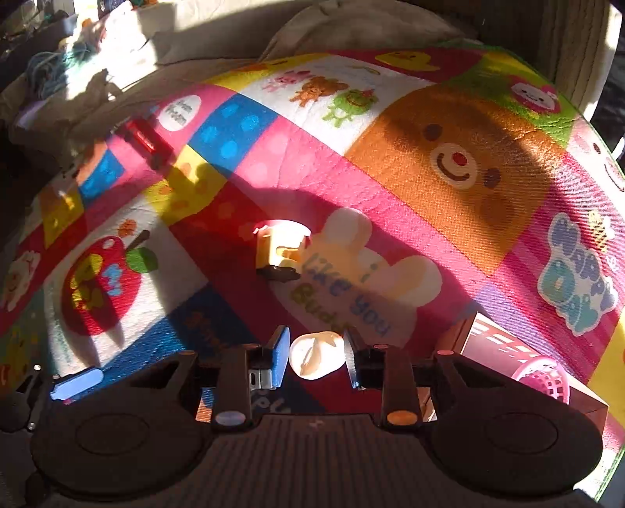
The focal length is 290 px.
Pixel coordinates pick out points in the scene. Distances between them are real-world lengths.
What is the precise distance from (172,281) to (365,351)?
232mm

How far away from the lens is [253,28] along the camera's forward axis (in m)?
0.73

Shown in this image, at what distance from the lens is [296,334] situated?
0.820 feet

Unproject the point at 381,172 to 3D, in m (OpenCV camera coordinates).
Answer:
(0.066, -0.092, 0.282)

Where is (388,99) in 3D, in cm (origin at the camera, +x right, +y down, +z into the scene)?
(8.3, -18.7, 28.9)

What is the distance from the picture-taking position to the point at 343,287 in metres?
0.28

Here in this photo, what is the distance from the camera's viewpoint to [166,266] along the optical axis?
0.901ft

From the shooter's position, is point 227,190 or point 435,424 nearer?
point 435,424

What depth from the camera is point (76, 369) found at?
201 mm

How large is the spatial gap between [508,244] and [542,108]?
226 mm

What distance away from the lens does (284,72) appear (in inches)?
14.19

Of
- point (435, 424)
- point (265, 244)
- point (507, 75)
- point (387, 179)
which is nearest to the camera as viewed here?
point (435, 424)

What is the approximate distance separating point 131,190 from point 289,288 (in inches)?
11.36

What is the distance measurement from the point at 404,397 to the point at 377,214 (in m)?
0.24

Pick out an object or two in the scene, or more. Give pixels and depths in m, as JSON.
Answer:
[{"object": "cardboard box", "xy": [488, 340], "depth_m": 0.195}, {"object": "pink basket", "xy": [545, 377], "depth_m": 0.176}]

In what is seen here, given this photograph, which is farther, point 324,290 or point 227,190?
point 227,190

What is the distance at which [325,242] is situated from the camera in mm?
298

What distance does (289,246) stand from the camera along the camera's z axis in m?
0.25
